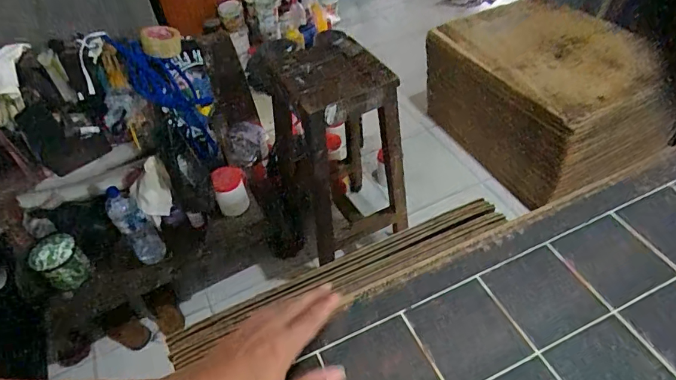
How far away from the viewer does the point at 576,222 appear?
1.781ft

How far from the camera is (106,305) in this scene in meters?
1.519

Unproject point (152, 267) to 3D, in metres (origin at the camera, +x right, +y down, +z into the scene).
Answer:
(-0.631, 0.266, 1.514)

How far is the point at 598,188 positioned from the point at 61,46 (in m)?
1.169

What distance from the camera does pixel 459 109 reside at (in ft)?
6.368

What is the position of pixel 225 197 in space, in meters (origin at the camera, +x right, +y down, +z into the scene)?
(-0.376, 0.025, 1.489)

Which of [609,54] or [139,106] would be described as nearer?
[139,106]

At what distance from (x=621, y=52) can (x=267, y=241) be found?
4.848 feet

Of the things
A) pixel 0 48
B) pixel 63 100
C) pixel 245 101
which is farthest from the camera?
pixel 245 101

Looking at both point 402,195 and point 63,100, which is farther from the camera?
point 402,195

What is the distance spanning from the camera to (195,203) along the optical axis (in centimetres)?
146.2

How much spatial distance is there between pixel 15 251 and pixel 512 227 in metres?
1.557

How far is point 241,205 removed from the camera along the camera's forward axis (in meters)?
1.534

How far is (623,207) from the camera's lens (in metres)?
0.553

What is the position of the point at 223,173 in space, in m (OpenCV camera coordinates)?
(-0.373, -0.054, 1.447)

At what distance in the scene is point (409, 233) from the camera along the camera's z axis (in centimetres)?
76.5

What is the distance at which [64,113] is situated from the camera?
1125 millimetres

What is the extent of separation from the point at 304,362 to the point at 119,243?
1167 millimetres

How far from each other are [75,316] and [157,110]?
81.8 centimetres

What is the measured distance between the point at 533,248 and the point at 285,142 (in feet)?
4.684

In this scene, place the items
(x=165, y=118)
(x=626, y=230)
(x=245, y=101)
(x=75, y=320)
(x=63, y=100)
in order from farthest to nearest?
(x=245, y=101) > (x=75, y=320) > (x=165, y=118) > (x=63, y=100) > (x=626, y=230)

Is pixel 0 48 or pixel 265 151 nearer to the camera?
pixel 0 48

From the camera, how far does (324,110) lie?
3.754 feet
